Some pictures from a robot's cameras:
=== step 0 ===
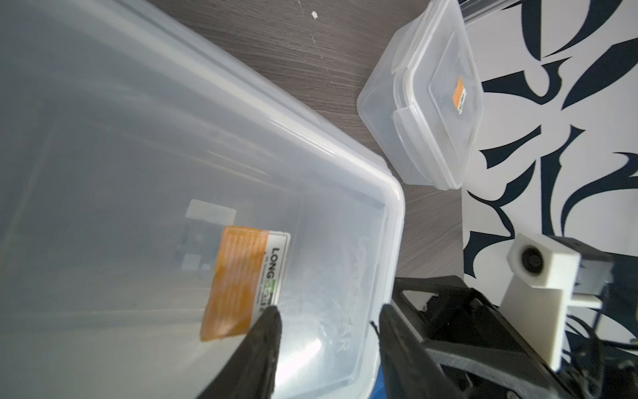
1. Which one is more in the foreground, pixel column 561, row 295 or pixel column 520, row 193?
pixel column 561, row 295
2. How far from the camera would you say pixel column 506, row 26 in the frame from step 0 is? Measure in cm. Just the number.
45.9
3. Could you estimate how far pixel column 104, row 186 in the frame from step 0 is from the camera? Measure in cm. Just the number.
13.8
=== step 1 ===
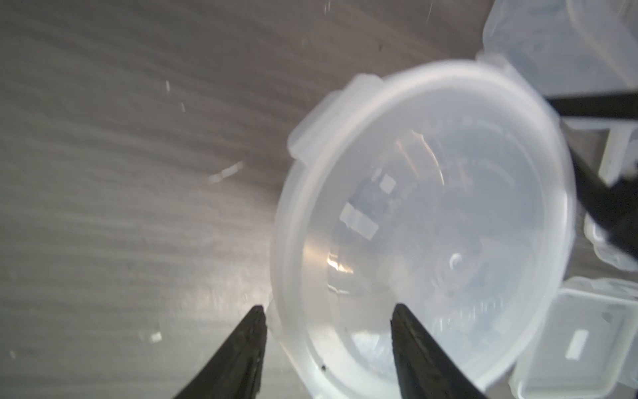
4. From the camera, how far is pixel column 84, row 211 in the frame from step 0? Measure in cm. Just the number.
13.3
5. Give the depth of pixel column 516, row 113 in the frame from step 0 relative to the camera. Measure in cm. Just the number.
46.4
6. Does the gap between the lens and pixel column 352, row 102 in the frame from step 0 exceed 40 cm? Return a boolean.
False
